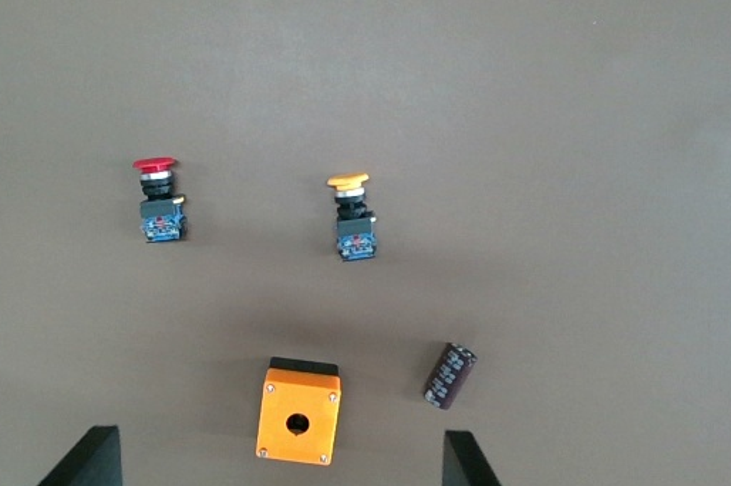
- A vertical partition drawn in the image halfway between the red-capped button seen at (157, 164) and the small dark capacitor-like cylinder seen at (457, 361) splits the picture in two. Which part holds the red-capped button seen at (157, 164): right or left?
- Left.
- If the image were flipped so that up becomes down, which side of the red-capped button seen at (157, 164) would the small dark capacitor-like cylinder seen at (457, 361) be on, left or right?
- Right.
